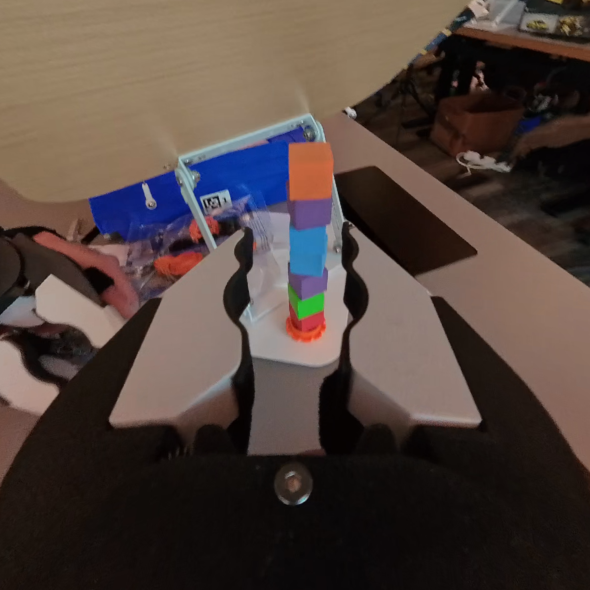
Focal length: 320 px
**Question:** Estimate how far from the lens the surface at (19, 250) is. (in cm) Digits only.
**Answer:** 21.2

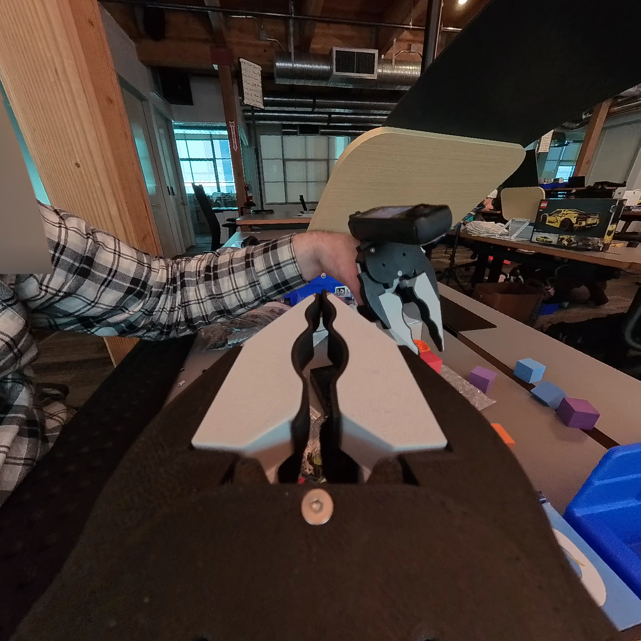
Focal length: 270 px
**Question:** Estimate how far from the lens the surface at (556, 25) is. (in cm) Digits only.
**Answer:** 20.9

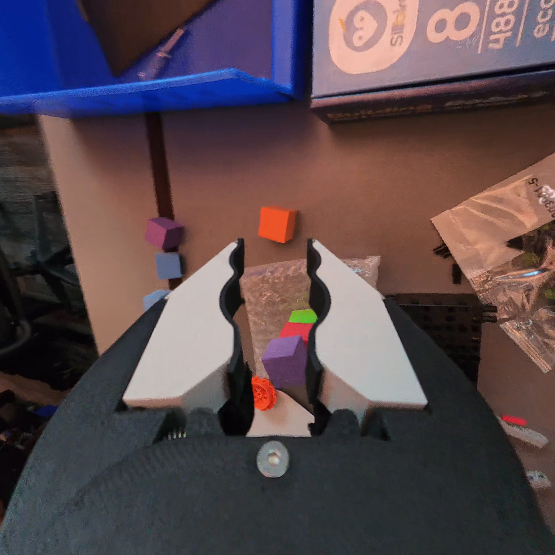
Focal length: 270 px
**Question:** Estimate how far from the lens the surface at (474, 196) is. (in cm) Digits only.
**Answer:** 19.5

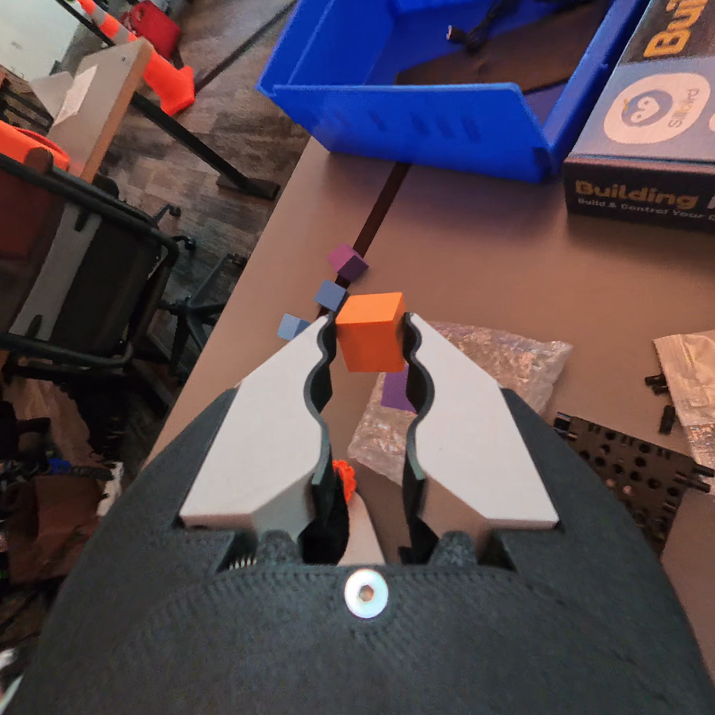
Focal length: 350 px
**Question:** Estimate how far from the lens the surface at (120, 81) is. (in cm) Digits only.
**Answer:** 112.5

